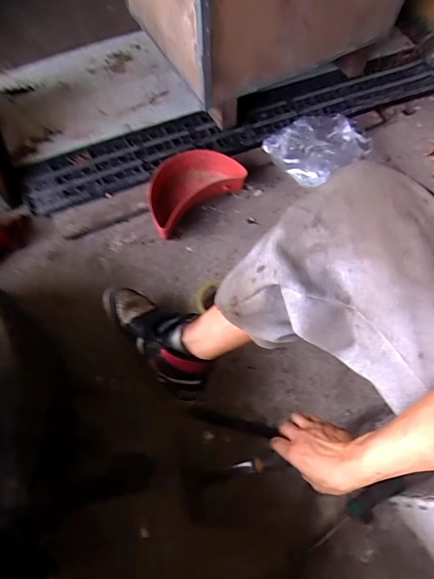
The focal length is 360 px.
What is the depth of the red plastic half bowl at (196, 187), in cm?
86.5
